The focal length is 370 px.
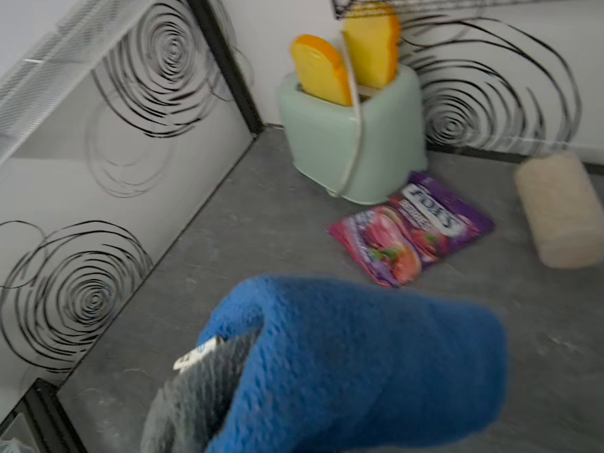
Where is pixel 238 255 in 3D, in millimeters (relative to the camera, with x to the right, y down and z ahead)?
(-121, 50, 672)

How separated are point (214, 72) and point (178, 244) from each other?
1.197 feet

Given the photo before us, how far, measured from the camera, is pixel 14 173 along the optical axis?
1.740 ft

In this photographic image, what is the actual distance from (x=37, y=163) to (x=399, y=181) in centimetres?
59.2

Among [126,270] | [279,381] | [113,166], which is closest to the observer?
[279,381]

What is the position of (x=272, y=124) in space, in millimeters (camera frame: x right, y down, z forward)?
(-79, -228, 911)

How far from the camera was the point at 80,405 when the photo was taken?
0.570 m

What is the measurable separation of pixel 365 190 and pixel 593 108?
0.274 meters

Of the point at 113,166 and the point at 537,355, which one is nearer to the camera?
the point at 537,355

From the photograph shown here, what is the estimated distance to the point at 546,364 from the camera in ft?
1.479

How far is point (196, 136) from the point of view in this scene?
0.812m

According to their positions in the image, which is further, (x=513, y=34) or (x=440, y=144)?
(x=440, y=144)

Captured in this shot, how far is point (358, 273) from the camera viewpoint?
0.580m

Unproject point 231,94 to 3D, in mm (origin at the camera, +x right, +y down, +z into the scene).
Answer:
(-169, -285, 864)

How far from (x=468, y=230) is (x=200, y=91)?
57.1 cm

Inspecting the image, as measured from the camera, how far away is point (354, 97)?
0.522 m

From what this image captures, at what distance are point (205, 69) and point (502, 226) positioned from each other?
610 mm

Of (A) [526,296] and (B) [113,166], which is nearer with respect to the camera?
(A) [526,296]

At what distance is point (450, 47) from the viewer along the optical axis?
588 millimetres

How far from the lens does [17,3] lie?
0.491m

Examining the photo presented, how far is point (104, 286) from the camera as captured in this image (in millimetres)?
707

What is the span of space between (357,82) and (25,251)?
612 millimetres

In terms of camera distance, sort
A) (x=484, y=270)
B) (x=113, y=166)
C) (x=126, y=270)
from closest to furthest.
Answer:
(x=484, y=270), (x=113, y=166), (x=126, y=270)
